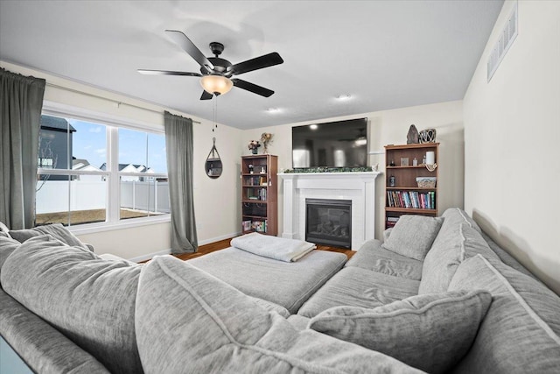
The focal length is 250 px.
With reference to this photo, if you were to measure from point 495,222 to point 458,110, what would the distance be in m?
2.63

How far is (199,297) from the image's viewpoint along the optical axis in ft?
1.77

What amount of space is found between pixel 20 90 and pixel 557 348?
4103 millimetres

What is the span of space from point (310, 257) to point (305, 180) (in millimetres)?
2664

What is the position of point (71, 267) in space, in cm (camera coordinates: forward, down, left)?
(77, 25, 65)

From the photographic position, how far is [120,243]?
3525 mm

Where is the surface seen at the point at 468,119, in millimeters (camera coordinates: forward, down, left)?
(3148, -857, -2400)

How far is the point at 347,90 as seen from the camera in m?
3.31

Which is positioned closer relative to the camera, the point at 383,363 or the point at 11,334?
the point at 383,363

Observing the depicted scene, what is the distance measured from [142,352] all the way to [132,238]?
3705 mm

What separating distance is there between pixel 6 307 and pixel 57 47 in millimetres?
2534

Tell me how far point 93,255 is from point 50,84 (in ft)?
10.1

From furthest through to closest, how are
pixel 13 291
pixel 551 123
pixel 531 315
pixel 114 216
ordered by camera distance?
1. pixel 114 216
2. pixel 551 123
3. pixel 13 291
4. pixel 531 315

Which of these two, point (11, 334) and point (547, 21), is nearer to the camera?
point (11, 334)

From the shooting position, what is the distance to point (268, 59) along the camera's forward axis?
1.94m

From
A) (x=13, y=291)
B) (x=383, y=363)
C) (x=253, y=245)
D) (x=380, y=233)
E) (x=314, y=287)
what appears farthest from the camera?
(x=380, y=233)

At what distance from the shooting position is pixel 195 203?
4.58m

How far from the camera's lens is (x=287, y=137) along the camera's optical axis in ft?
17.0

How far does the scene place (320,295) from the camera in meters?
1.53

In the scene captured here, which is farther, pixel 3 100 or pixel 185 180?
pixel 185 180

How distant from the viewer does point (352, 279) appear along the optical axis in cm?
175

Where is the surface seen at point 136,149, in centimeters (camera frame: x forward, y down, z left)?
(388, -59, 224)

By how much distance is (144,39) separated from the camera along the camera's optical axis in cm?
214
